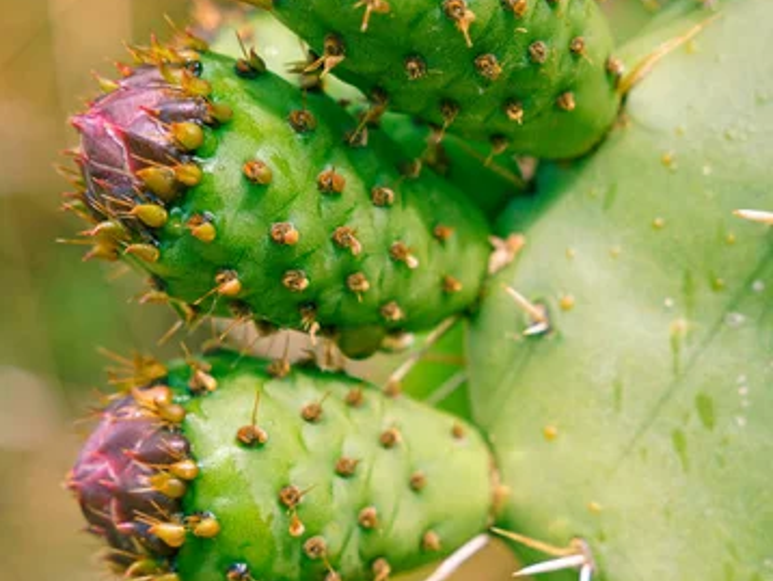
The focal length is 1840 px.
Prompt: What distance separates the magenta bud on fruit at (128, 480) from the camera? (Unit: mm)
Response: About 267 mm from the camera.

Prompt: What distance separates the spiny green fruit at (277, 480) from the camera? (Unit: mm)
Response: About 274 mm from the camera.

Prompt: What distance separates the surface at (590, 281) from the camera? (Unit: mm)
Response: About 300 mm from the camera.

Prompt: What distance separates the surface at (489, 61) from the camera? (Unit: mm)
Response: About 265 mm from the camera.

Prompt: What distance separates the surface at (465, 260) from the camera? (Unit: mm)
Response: About 303 mm from the camera.

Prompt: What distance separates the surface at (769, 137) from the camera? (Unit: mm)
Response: About 282 mm from the camera.

